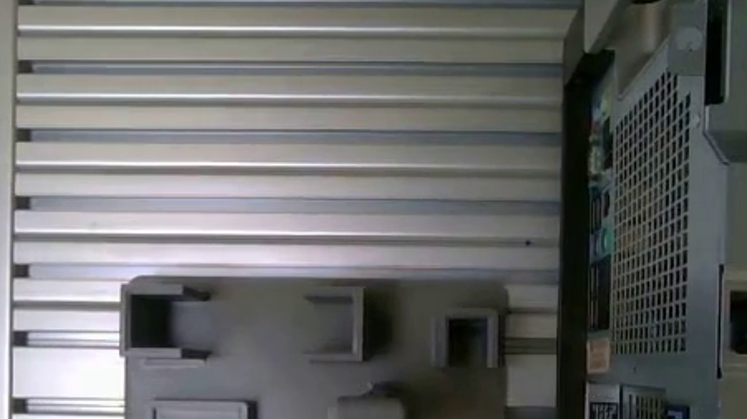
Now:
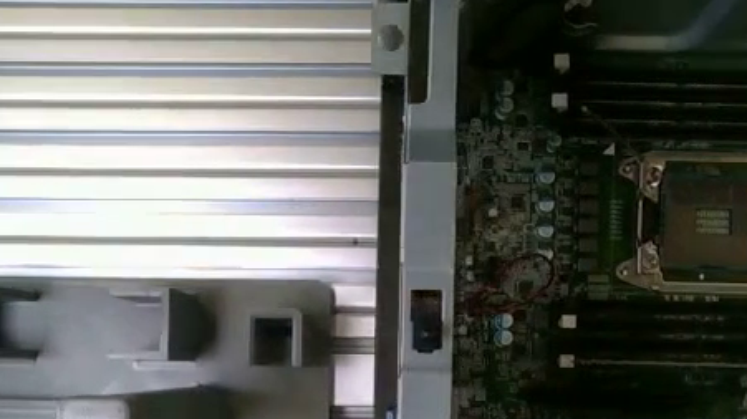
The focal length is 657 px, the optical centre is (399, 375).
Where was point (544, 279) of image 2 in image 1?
hidden
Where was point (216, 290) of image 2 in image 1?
[392, 290]
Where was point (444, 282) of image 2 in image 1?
out of view
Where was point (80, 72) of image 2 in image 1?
[250, 70]
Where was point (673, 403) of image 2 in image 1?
out of view
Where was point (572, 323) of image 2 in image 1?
out of view
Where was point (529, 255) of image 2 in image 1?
hidden
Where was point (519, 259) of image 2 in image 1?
hidden
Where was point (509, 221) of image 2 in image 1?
hidden
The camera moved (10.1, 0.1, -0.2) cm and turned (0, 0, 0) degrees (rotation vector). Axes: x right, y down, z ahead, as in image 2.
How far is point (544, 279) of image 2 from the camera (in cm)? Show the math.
Same point in image 1: hidden, so can't triangulate
Depth by eye: about 35.4 cm
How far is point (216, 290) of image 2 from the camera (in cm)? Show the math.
Same point in image 1: (392, 290)
Lens distortion: small
With the camera's turn undone = (392, 290) rotated by (0, 0, 0) degrees = (392, 290)
Shift in x = 392 - 216 = 176 px
Pixels from centre = 392 - 399 = -7 px
Depth = (focal length * move right - pixels from centre * move ahead) / shift = (657 * 10.1 - (-7) * (-0.2)) / 176 = (6635.7 - 1.4) / 176 = 6634.3 / 176 = 37.7 cm
